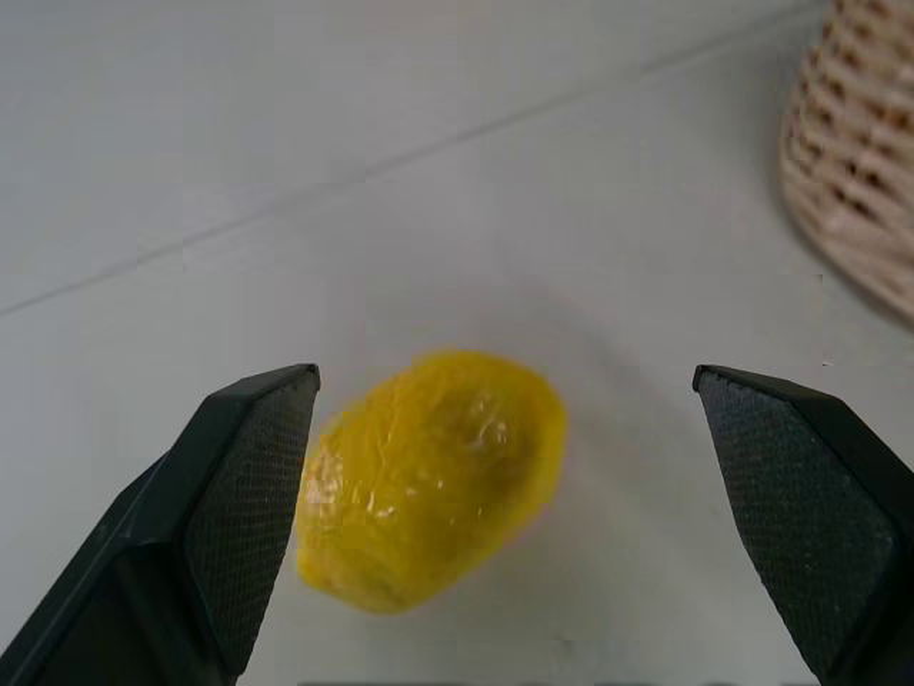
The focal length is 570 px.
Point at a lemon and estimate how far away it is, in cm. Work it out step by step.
Position in the image: (430, 478)
Endpoints: (299, 572), (549, 384)
Size in pixels = √((549 − 299)² + (572 − 384)²) = 313 px
True size ≈ 7.5 cm
Distance = focal length × true size ÷ size in pixels = 570 × 7.5 ÷ 313 = 13.7 cm
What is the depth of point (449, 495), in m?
0.13
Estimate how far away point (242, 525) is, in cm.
7.0
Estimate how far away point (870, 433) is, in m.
0.07
